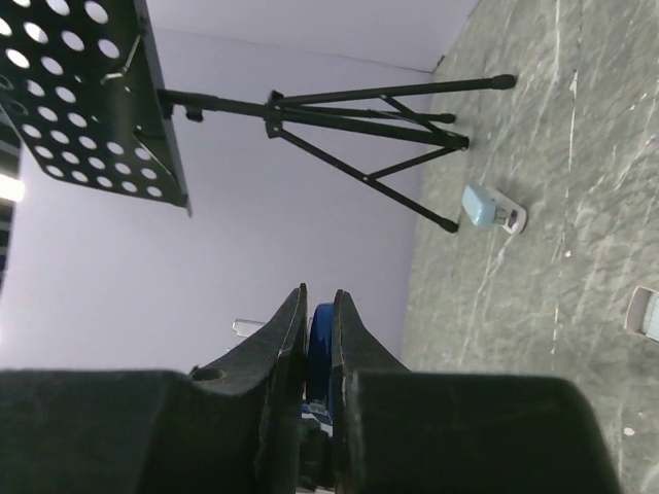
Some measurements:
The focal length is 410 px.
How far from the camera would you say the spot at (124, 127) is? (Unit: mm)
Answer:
562 mm
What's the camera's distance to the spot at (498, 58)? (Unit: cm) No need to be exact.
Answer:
56 cm
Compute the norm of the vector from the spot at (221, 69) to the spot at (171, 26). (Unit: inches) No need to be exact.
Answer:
6 in
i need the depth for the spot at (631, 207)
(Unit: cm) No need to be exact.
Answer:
28 cm
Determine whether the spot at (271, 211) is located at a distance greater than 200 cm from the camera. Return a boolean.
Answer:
false
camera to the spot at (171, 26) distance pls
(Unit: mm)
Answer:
921 mm
